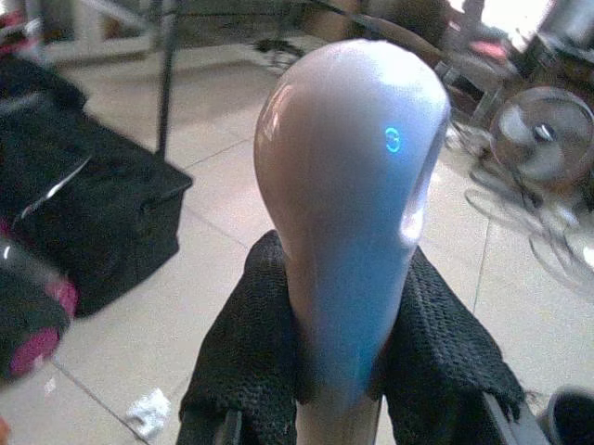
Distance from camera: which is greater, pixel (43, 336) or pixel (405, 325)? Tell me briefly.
Comparing pixel (405, 325) and pixel (43, 336), the more distant object is pixel (43, 336).

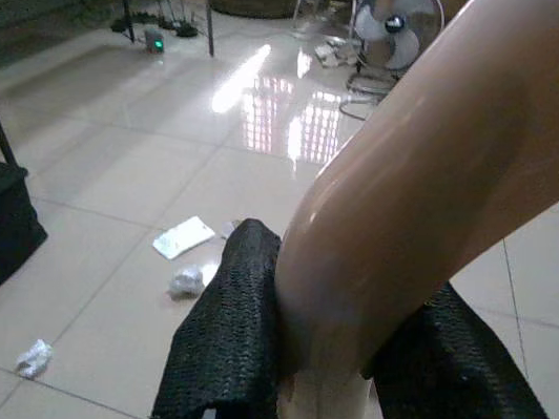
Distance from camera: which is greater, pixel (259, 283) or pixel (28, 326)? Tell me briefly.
Comparing pixel (28, 326) and pixel (259, 283), the more distant object is pixel (28, 326).

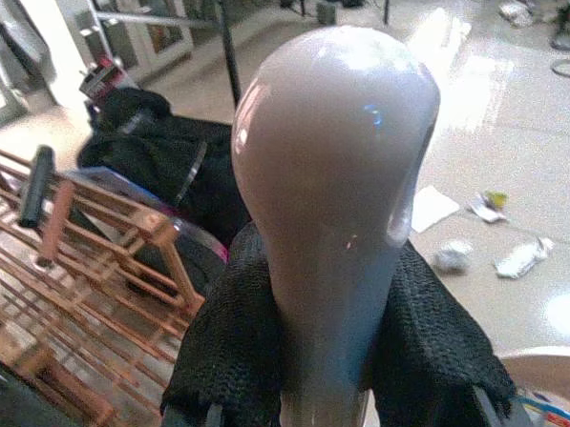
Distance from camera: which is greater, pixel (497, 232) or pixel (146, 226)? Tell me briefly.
Comparing pixel (146, 226) and pixel (497, 232), the more distant object is pixel (497, 232).

